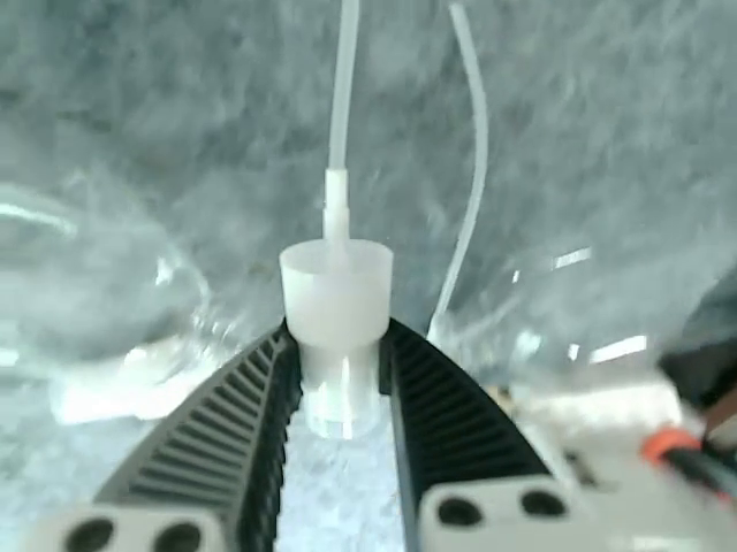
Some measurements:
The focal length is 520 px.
How far away from the viewer does the spot at x=440, y=286 sit, in centimeters? Just the number. -> 16
Which is at a greater distance from the camera, the spot at x=127, y=346 or the desk near x=173, y=104? -> spot at x=127, y=346
Find which of the spot at x=127, y=367 and the spot at x=305, y=112 lies farther from the camera. -> spot at x=127, y=367
Guess how far the spot at x=200, y=258 is from the lens. I need it in centimeters. Just the number. -> 15
Does the spot at x=548, y=161 lie beyond 30 centimeters of the camera? Reply YES or NO. -> NO.
How far does the camera sit from the spot at x=228, y=188, in centimeters? Just the number. -> 14
